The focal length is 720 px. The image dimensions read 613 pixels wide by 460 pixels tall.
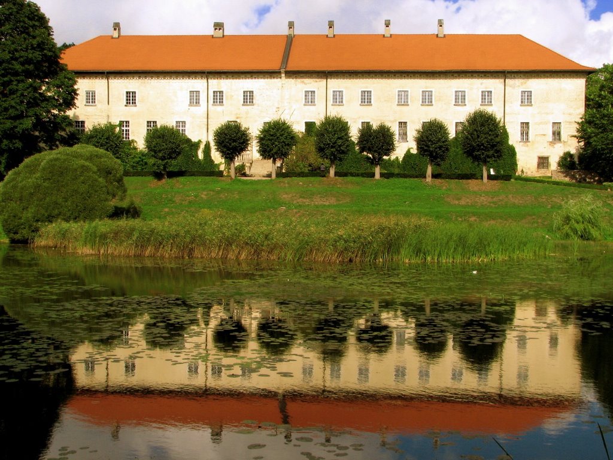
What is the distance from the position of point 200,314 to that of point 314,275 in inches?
204

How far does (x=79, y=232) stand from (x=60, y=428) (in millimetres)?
15881

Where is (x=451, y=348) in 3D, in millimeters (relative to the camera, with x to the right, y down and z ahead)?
(2055, 1689, 10281)

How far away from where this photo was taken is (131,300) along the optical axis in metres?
14.0

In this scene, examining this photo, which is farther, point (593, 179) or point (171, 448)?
point (593, 179)

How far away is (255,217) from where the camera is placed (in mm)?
25500

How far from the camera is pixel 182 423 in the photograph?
732cm

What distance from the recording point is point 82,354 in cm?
984

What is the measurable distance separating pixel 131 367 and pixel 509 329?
599 cm

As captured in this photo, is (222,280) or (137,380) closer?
(137,380)

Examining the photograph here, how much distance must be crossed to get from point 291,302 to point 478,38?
43114 millimetres

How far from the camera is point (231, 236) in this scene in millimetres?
20641

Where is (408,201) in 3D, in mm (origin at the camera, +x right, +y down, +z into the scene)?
(4965, -1383, 35188)

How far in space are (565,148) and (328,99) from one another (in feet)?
53.8

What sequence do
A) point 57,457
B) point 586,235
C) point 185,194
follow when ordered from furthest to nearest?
point 185,194 > point 586,235 > point 57,457

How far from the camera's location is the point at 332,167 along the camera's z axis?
42188mm

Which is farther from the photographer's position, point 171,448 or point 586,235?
point 586,235

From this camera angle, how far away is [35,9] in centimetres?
3847

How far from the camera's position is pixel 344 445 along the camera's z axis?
22.3 feet

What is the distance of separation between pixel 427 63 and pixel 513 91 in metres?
6.10

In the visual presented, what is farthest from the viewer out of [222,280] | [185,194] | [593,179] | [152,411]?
[593,179]

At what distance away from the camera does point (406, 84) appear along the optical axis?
49531mm

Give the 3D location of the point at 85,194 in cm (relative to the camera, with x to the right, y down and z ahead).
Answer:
(-775, -125, 2534)
